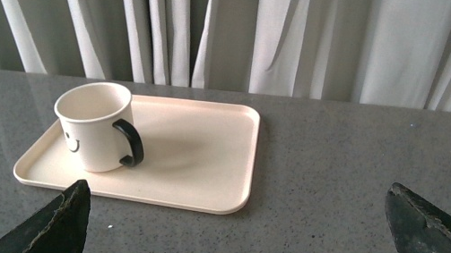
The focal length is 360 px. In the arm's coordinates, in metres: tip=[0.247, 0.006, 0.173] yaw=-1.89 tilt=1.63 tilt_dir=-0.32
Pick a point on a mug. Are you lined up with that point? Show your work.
Mug: pixel (94, 107)
Going straight down, the gripper lands: below the image
Error right in the image ≈ -0.170 m
Error up in the image ≈ 0.360 m
Image right, in the arm's axes = (cos(yaw), sin(yaw)) = (cos(-1.89), sin(-1.89)) = (-0.314, -0.949)
Image up, in the arm's axes = (-sin(yaw), cos(yaw)) = (0.949, -0.314)
Move = error right · image right + error up · image up = -0.170 · (-0.314, -0.949) + 0.360 · (0.949, -0.314) = (0.395, 0.048) m
New position = tip + move = (0.247, 0.006) + (0.395, 0.048) = (0.642, 0.054) m
Distance to move = √(0.395² + 0.048²) = 0.398 m
Lined up (within 0.02 m)? 0.398 ≥ 0.02, so no
